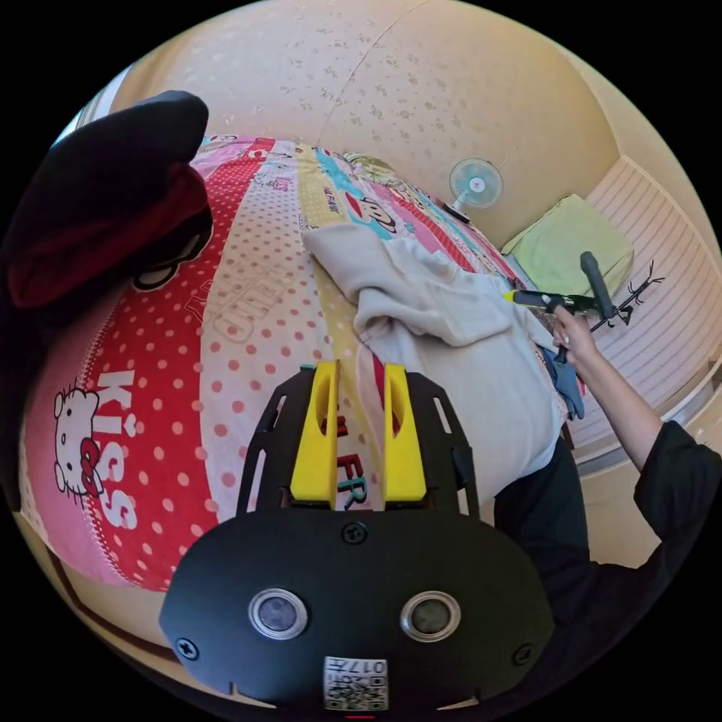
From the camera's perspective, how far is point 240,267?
7.46 inches

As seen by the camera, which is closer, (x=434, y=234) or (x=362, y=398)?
(x=362, y=398)

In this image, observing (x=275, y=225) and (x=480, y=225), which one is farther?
(x=480, y=225)

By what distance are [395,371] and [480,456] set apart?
0.17 meters

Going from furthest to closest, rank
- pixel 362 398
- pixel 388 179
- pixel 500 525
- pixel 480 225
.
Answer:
pixel 480 225, pixel 388 179, pixel 500 525, pixel 362 398

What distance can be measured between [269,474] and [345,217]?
0.47m

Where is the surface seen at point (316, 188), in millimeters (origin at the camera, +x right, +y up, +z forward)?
(-119, 445, 408)

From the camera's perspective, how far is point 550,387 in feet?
1.35

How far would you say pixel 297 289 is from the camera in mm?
204

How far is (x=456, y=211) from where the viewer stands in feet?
3.61

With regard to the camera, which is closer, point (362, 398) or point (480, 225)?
point (362, 398)

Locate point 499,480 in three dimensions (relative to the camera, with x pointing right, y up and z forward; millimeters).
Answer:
(167, -139, 209)

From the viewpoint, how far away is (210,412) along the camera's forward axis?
0.369 ft

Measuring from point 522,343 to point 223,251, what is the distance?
0.56 meters

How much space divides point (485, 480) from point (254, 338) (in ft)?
0.88

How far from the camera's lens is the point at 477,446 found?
0.671 ft

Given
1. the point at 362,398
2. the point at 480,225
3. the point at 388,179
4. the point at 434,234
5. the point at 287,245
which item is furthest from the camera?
the point at 480,225

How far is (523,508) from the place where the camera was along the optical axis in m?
0.34

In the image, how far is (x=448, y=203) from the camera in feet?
4.01

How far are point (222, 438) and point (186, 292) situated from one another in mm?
140

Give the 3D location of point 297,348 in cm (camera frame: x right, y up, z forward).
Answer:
(-5.4, 1.6, 16.7)

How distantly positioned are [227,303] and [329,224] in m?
0.26

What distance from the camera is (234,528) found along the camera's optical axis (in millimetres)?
43
